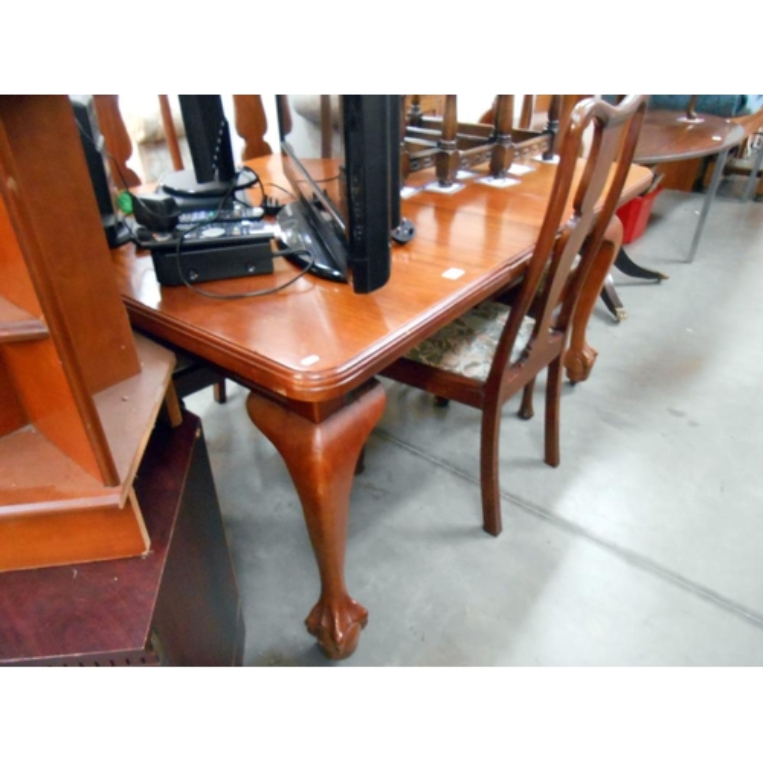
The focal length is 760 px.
Prompt: Quick check: the ball and claw foot at 338,626 wider than 0.16 m?
Response: no

Prompt: Figure out the length of the wooden dining chair at 539,301. Tell me briefly.
Response: close to 1.12 m

